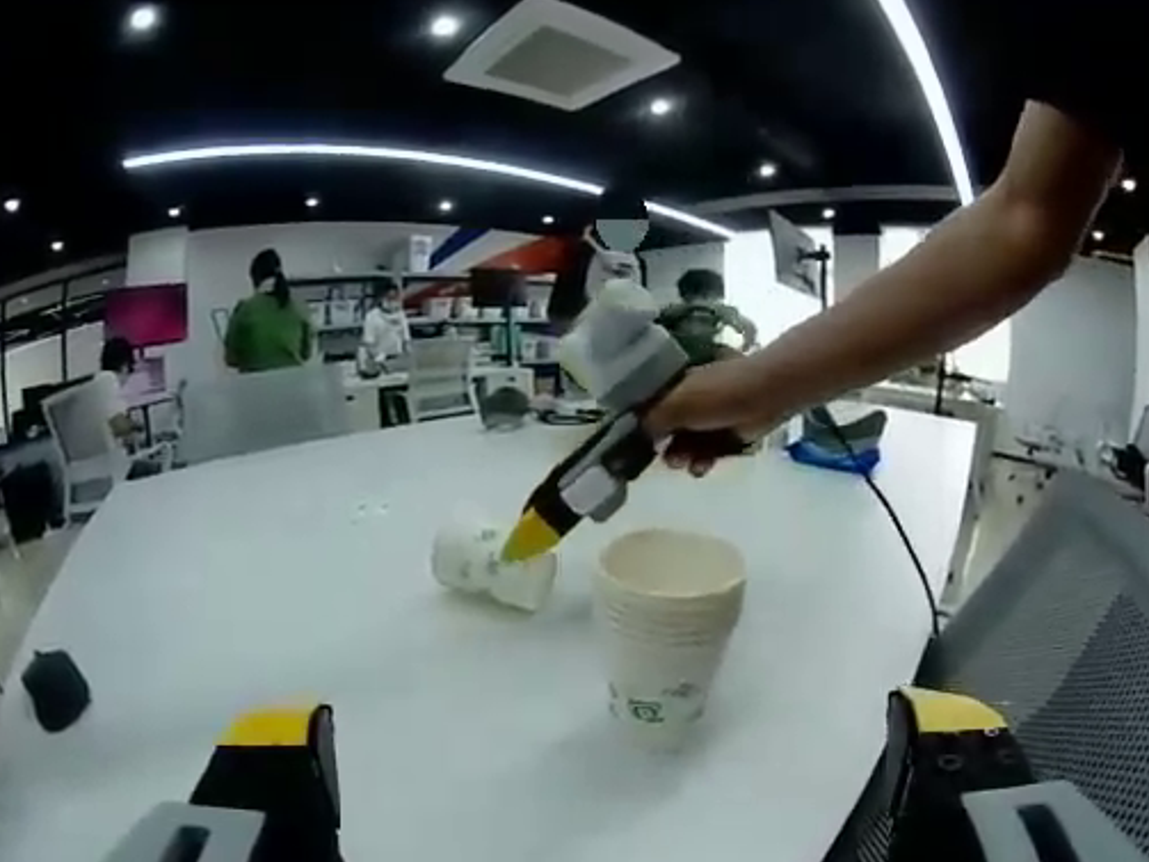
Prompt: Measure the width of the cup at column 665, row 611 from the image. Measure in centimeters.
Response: 5.6 centimetres wide.

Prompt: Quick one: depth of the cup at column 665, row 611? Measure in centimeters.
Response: Close to 19.6 centimetres.

